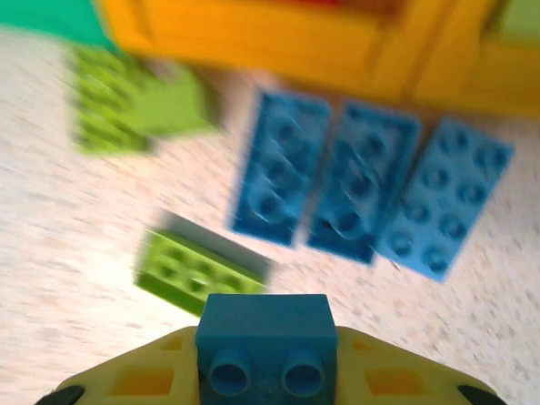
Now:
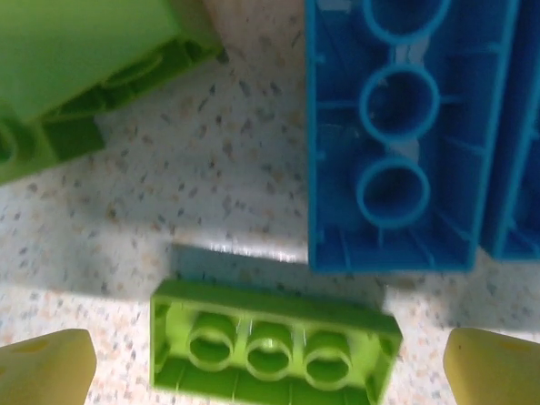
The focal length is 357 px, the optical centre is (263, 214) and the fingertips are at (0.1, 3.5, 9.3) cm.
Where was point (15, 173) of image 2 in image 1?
[115, 149]
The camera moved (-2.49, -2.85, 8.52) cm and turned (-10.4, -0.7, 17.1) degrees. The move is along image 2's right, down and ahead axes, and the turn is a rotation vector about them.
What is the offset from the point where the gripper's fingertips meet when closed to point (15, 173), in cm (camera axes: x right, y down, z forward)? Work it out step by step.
Match in image 1: (115, 149)
Lens distortion: small
Without the rotation = (115, 149) rotated by (10.4, 0.7, -17.1) degrees = (92, 129)
Parallax in x = 92 - 15 = 77 px
Pixels from centre = 92 - 263 = -171 px
Depth = (focal length * move right - pixels from centre * move ahead) / parallax = (357 * (-2.49) - (-171) * 8.52) / 77 = (-888.93 - (-1456.92)) / 77 = 567.99 / 77 = 7.4 cm
Right of the camera = (x - centre x) * depth / focal length = (15 - 263) * 7.4 / 357 = -5.1 cm
Down from the camera = (y - centre y) * depth / focal length = (173 - 214) * 7.4 / 357 = -0.8 cm
Offset = (right, down, depth) - fingertips = (-5.1, -0.8, 7.4) - (0.1, 3.5, 9.3) = (-5.2, -4.3, -1.9) cm
Would closing now pinch that exact spot? no
